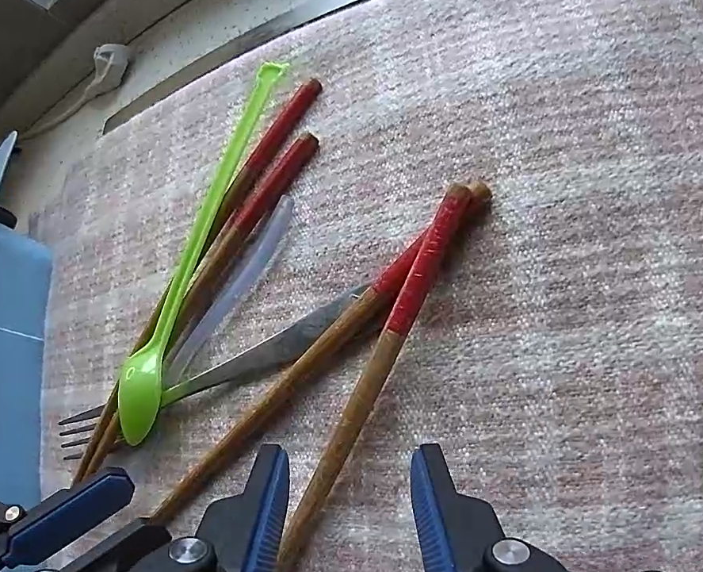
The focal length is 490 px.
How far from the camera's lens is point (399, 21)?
18.4cm

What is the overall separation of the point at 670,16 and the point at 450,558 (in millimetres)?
179

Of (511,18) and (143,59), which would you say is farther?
(143,59)

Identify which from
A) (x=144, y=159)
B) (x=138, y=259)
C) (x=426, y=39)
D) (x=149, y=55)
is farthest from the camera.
(x=149, y=55)

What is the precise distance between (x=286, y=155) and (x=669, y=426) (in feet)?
0.528

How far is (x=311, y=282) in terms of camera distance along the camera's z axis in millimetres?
173

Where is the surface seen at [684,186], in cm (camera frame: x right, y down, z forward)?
(9.6, -3.1, 11.6)

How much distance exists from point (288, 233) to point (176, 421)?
0.298ft

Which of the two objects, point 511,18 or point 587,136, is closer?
point 587,136

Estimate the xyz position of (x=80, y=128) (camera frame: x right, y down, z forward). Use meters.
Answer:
(-0.247, -0.150, 0.387)

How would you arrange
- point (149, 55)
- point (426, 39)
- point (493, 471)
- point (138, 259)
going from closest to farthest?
point (493, 471)
point (426, 39)
point (138, 259)
point (149, 55)

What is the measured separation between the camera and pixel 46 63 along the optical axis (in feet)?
1.283

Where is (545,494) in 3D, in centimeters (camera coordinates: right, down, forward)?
(5.3, 5.5, 11.6)

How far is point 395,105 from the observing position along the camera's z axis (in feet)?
0.565

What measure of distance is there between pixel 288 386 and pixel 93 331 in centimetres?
14.0

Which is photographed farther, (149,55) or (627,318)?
(149,55)

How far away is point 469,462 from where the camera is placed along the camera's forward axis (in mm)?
129

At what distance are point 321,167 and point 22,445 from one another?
247 millimetres

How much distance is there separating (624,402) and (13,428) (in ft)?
1.028

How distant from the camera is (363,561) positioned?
5.39 inches

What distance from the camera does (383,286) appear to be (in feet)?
0.493

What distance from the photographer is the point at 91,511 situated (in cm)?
14.5

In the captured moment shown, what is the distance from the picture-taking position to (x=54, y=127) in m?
0.430
